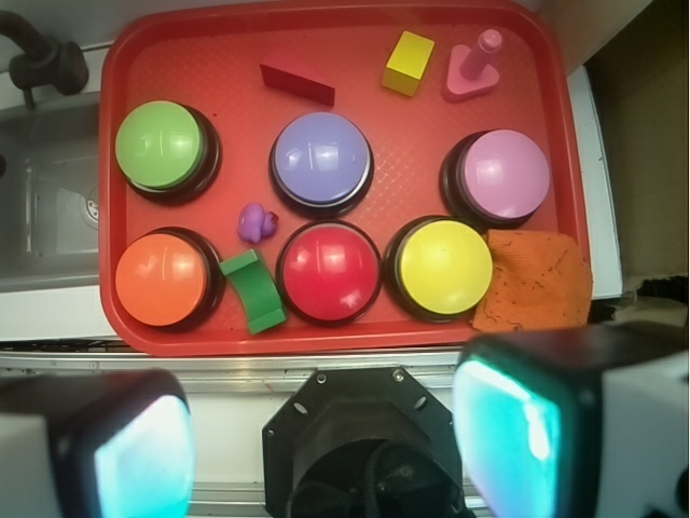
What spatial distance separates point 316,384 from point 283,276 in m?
0.09

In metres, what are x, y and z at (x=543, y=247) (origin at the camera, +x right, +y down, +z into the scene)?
(0.161, -0.012, 0.258)

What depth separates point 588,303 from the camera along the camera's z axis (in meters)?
0.26

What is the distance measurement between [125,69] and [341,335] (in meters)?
0.31

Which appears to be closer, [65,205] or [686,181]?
[686,181]

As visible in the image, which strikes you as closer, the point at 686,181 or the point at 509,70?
the point at 686,181

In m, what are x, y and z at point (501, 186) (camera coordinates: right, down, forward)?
(0.135, -0.060, 0.271)

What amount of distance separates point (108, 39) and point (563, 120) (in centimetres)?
42.5

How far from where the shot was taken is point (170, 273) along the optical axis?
10.64 inches

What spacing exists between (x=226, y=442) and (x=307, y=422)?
0.08m

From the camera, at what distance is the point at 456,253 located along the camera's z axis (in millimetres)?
268

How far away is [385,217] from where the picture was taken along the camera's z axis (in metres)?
0.30

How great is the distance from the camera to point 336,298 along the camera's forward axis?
0.884 feet

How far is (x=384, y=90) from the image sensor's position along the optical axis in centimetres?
30.9

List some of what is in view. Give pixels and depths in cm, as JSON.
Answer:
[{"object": "dark red wedge", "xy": [297, 80], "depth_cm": 28.6}, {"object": "pink bolt", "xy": [471, 67], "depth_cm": 28.2}, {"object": "yellow button", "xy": [443, 267], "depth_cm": 26.7}, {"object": "red tray", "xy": [346, 23], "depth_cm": 31.0}, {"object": "yellow block", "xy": [410, 63], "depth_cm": 28.7}]

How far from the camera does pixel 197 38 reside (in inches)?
12.30

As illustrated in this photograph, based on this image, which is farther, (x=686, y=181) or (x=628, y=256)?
(x=628, y=256)

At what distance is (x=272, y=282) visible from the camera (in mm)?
287
